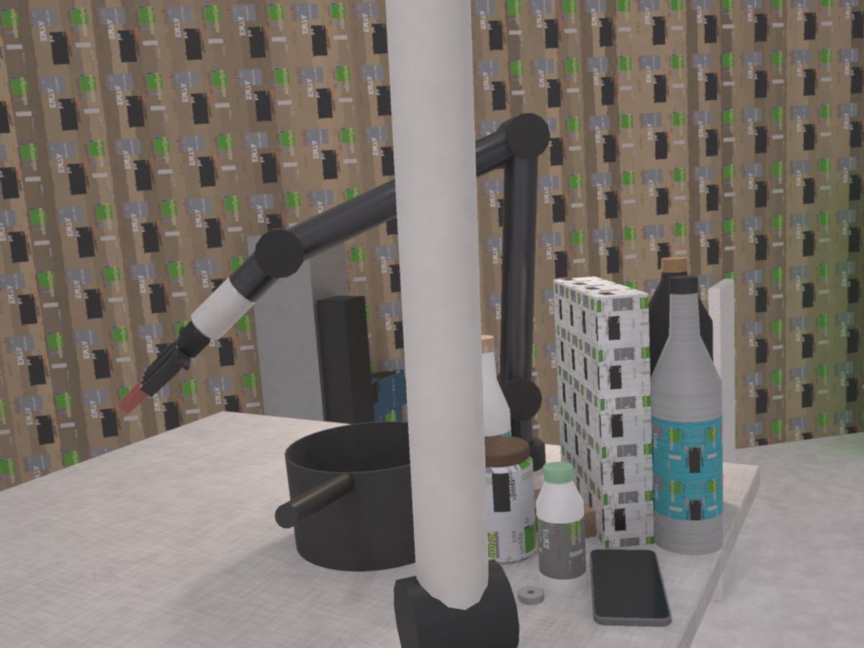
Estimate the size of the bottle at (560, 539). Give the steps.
True size ~ 13.2 cm
Opposite edges: (558, 461), (563, 592)
Size in the image = sqrt((563 - 558)**2 + (592 - 461)**2) = 131 px
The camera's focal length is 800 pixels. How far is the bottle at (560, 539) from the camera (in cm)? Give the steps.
Depth = focal length * true size / size in the image = 800 * 13.2 / 131 = 80.6 cm
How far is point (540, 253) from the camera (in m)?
3.39
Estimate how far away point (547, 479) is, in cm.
80.6
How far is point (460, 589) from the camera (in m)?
0.54
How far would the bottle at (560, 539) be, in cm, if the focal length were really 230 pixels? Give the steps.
Depth = focal length * true size / size in the image = 230 * 13.2 / 131 = 23.2 cm
